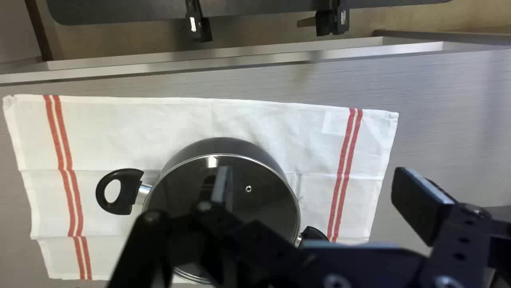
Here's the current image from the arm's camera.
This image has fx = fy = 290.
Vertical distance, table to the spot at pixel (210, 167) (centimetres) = 11.8
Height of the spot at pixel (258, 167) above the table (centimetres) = 12.5
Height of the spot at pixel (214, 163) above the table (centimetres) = 11.9
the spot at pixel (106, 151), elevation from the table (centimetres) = 0.0
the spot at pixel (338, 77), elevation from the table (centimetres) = 0.0
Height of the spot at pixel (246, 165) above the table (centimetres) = 12.4
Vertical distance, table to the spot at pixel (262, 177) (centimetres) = 12.6
